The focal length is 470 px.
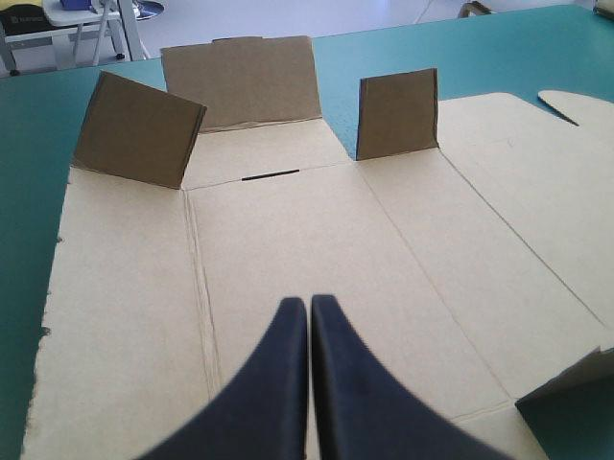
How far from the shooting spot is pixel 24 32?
8.395 ft

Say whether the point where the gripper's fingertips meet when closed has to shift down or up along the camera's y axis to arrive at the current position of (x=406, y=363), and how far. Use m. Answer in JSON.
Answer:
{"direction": "down", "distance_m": 0.073}

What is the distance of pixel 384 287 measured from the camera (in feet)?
1.209

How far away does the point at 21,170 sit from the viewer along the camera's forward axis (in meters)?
0.490

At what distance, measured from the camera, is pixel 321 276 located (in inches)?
14.82

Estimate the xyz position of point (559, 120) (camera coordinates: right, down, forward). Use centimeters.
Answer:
(30.9, -10.4, 57.8)

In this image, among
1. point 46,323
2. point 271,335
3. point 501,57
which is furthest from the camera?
point 501,57

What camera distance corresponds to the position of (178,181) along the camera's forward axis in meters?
0.466

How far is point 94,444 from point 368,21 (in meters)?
3.076

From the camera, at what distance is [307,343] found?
0.099m

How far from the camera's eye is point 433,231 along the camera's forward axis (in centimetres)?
41.9

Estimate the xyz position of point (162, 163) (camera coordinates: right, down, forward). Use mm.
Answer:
(-134, -41, 453)

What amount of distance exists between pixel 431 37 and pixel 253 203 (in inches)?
20.33

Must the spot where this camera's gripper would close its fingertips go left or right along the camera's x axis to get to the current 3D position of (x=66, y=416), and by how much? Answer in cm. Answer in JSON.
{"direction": "left", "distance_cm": 14.3}

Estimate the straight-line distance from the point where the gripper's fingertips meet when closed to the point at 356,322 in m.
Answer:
0.232

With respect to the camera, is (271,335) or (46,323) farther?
(46,323)

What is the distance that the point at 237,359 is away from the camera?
1.045 feet

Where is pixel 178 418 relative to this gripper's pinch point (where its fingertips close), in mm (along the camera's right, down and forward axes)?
(-76, 96, 167)

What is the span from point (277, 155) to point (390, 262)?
18.9 centimetres

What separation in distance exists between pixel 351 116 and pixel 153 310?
34.5 cm

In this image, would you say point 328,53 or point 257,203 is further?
point 328,53

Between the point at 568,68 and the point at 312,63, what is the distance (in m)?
0.403

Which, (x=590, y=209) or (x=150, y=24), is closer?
(x=590, y=209)

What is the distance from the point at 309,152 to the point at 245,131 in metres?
0.087

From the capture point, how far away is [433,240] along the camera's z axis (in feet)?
1.347

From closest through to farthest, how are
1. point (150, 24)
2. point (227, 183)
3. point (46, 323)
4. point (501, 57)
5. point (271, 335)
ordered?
point (271, 335), point (46, 323), point (227, 183), point (501, 57), point (150, 24)

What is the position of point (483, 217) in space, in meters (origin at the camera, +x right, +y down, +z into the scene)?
(0.164, 0.010, 0.435)
